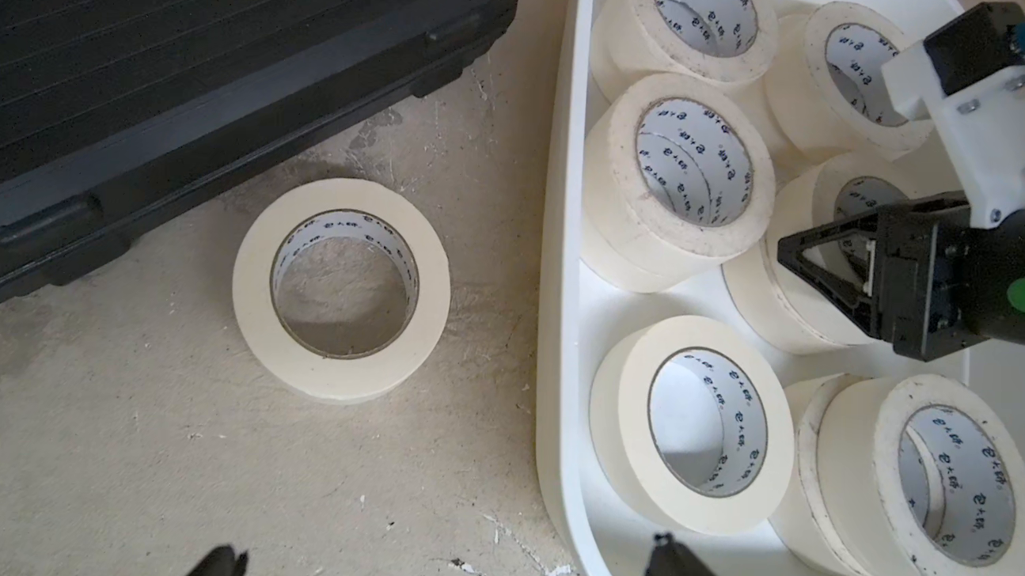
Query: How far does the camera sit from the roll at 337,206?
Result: 30.2 centimeters from the camera.
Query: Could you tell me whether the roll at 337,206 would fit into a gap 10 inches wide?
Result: yes
